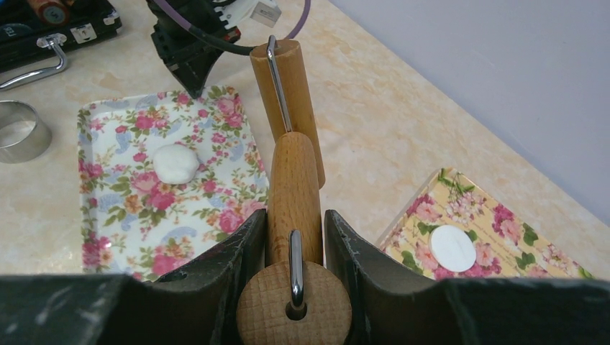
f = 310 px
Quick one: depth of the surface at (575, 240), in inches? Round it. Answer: 18 inches.
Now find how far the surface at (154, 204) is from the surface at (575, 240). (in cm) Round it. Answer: 60 centimeters.
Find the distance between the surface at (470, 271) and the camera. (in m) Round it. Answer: 0.40 meters.
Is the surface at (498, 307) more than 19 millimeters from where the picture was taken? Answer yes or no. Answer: Yes.
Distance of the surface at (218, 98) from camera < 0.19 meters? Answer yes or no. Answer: No.
